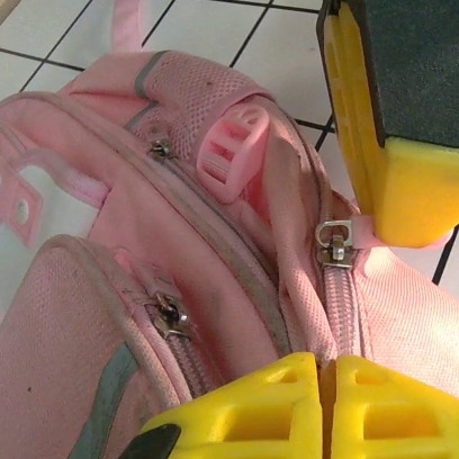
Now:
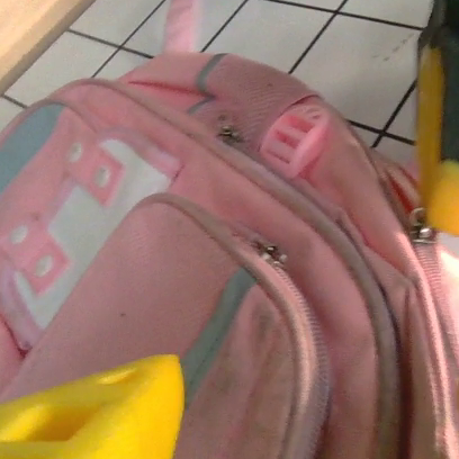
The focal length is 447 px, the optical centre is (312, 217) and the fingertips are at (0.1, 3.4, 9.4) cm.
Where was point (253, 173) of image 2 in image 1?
[176, 199]
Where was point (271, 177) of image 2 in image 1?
[196, 202]
